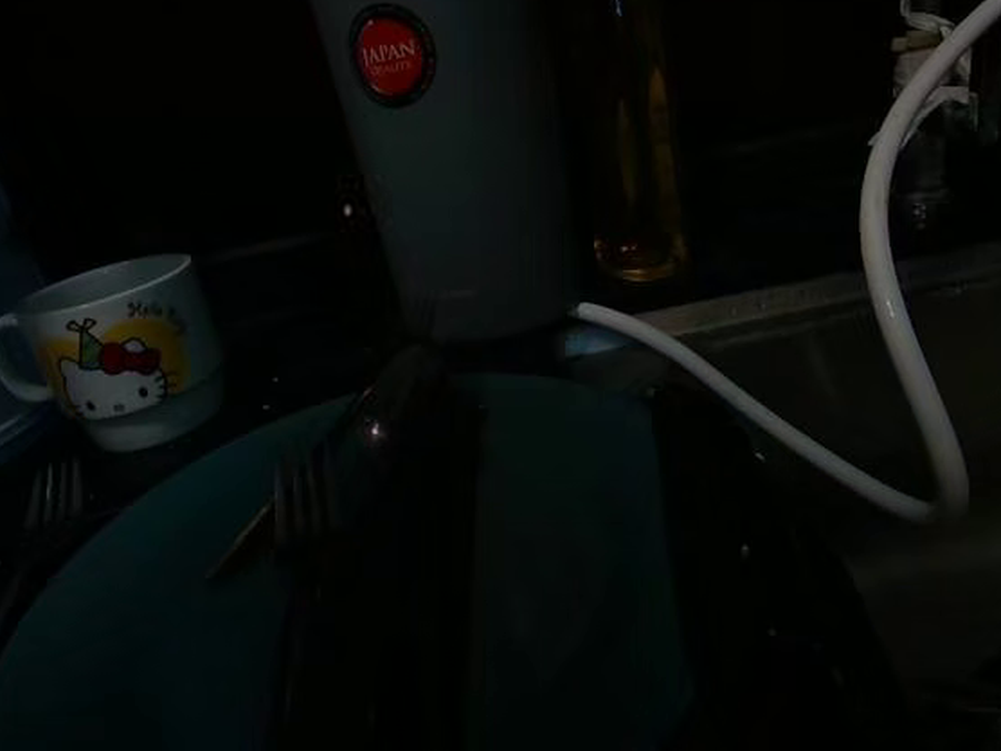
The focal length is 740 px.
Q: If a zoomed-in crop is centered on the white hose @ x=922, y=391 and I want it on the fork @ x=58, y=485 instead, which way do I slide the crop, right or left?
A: left
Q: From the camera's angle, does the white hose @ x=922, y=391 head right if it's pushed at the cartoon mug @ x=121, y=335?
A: no
